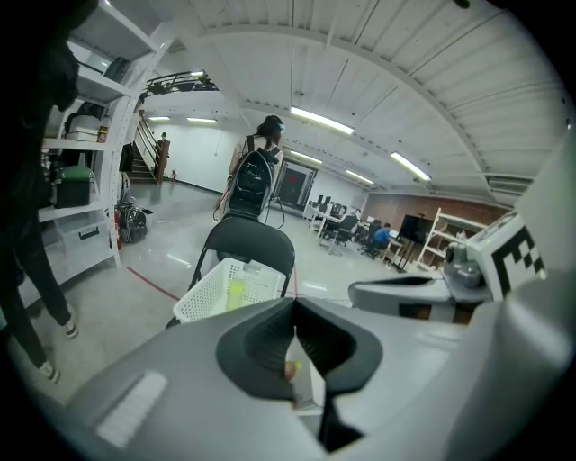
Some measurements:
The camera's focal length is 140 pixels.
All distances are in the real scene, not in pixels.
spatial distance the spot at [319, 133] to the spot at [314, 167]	2.05 m.
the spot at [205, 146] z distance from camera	3.61 m.
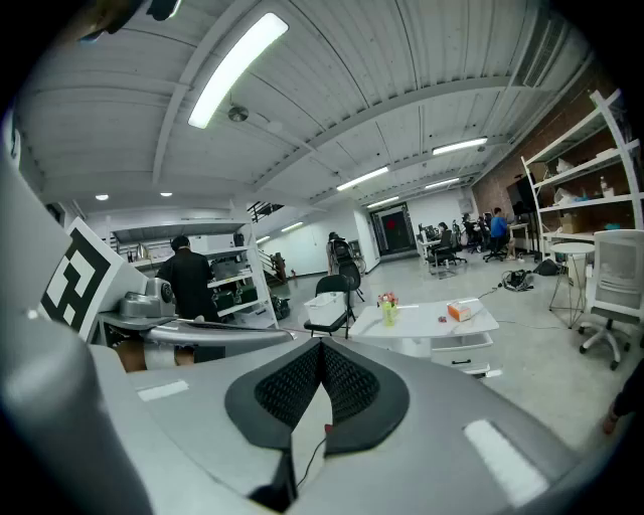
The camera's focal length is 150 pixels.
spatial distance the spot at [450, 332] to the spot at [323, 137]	2.70 m.
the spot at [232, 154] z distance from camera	1.92 m.
